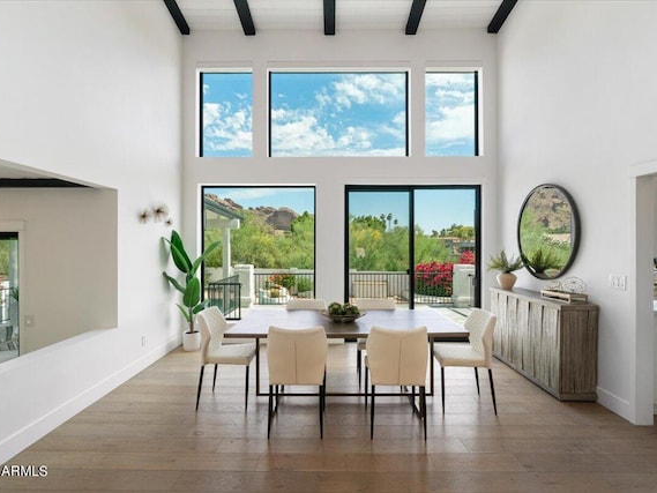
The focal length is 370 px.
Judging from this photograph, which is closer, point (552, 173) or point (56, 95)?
point (56, 95)

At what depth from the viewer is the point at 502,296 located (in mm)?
4672

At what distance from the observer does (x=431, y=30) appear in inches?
228

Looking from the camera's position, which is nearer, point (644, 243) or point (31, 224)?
point (644, 243)

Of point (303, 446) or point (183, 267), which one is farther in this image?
point (183, 267)

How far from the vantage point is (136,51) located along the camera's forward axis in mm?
4463

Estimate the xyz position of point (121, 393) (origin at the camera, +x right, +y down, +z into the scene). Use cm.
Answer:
(-211, 150, 381)

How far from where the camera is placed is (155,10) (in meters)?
4.96

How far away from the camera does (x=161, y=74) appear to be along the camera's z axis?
5116 millimetres

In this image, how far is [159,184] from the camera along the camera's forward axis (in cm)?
510

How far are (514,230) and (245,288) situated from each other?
4.22 m

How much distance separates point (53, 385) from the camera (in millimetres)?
3107

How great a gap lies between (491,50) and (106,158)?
5.65m

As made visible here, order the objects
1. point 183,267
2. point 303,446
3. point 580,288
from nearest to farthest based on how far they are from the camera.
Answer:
point 303,446 < point 580,288 < point 183,267

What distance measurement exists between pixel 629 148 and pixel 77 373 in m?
5.26

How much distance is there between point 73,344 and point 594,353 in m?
4.83

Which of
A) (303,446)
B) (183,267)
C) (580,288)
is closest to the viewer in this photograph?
(303,446)

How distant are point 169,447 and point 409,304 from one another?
4.12 meters

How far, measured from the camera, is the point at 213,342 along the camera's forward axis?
11.9ft

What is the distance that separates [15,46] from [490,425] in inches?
183

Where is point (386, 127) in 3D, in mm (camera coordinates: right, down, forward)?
(942, -1936, 6014)

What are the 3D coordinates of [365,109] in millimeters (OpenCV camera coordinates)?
(605, -2243, 6035)

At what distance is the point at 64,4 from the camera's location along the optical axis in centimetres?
320
